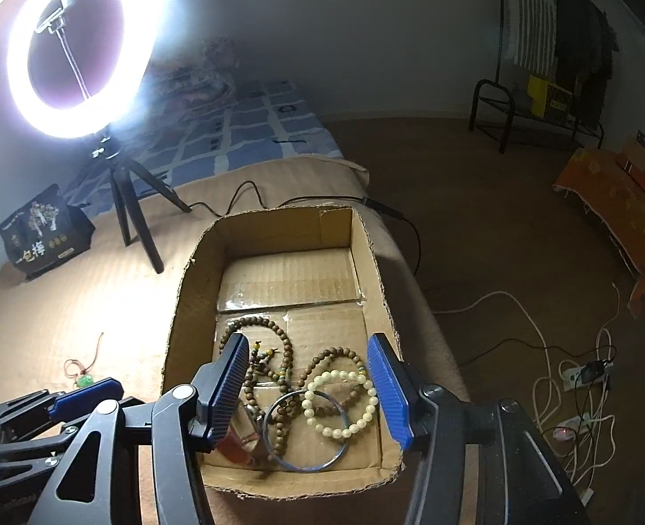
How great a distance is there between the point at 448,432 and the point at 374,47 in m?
1.67

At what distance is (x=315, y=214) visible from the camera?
29.6 cm

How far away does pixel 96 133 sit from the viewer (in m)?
0.23

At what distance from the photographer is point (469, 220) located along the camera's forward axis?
0.86 m

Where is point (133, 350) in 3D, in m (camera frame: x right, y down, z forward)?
(-0.221, 0.103, 0.253)

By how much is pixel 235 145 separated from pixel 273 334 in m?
0.55

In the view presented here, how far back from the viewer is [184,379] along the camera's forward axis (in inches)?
7.66

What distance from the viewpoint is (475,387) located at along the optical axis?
0.49 meters

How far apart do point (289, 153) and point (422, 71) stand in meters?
1.36

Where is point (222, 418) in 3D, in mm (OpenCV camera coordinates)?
(-31, 48, 71)

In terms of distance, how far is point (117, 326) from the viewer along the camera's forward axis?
27.5cm

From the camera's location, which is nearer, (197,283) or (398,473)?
(398,473)

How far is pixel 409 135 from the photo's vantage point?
132.3 cm

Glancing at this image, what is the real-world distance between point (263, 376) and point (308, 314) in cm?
7.7

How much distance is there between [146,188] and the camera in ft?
1.75

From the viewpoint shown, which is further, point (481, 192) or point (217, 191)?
point (481, 192)

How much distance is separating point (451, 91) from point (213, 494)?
6.649 ft

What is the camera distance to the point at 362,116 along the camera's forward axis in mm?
1475

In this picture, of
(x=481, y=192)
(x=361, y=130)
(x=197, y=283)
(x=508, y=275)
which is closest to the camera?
(x=197, y=283)

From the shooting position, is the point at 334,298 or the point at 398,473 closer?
the point at 398,473

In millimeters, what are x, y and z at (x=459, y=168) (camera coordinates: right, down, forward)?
(640, -435, 1097)

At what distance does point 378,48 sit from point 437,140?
0.63m

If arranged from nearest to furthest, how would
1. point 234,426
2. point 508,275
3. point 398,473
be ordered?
point 398,473 < point 234,426 < point 508,275
